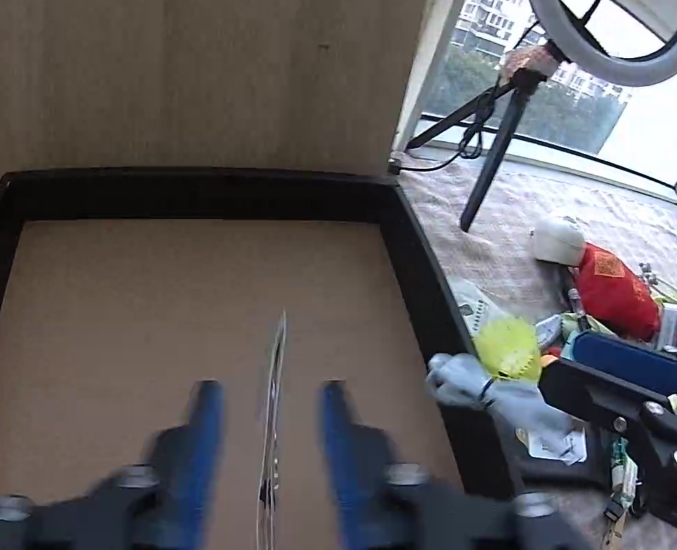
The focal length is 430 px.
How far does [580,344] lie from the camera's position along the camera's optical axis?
0.168m

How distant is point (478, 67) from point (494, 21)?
0.240 feet

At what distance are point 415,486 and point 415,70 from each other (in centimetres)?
46.4

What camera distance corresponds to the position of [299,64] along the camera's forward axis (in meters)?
0.313

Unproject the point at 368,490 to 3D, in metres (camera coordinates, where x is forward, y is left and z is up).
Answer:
(0.078, -0.007, -0.042)

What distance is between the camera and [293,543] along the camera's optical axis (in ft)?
0.694

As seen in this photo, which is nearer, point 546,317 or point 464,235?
point 546,317

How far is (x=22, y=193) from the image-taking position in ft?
0.912

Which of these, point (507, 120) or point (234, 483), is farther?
point (507, 120)

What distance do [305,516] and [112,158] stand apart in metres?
0.304

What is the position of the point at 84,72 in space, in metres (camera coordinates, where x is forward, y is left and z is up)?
(0.259, 0.187, 0.157)

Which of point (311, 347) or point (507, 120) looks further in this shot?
point (507, 120)

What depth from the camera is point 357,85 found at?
1.115 feet

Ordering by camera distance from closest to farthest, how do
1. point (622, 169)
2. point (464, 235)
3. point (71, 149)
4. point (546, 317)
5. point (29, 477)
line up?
point (29, 477) < point (71, 149) < point (546, 317) < point (464, 235) < point (622, 169)

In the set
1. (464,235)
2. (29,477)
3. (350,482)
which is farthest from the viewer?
(464,235)

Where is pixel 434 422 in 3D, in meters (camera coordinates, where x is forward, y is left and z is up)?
(0.290, -0.071, -0.104)

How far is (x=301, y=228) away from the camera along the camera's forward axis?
0.378 meters

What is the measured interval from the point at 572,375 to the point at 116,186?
330mm

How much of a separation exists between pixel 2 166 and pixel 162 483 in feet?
1.141

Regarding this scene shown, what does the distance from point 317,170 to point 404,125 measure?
17.1 centimetres

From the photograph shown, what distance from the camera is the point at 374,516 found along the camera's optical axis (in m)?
0.071

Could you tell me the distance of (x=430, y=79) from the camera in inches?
17.81

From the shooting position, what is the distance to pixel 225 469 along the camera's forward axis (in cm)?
22.8
